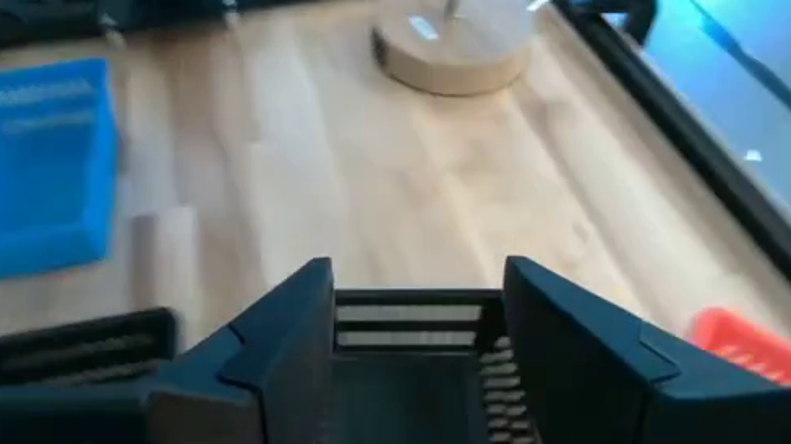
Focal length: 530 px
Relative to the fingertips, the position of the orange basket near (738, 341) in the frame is lower.
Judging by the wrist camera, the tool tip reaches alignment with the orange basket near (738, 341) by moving down.
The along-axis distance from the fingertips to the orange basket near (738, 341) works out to 12.4 cm.
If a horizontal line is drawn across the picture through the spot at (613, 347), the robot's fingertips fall above it.
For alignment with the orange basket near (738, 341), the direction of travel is right.
